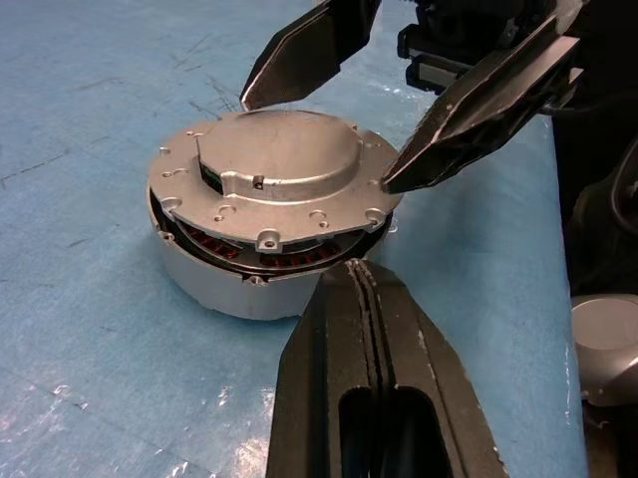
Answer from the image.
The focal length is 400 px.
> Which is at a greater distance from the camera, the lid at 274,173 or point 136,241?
Point 136,241 is further away.
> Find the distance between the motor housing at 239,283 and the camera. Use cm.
Somewhere near 12.2cm.
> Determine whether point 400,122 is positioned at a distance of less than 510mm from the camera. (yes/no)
Yes.
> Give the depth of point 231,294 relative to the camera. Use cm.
Its depth is about 12.7cm.
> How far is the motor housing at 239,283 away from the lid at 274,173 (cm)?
roughly 3.6cm
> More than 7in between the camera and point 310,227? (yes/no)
No.
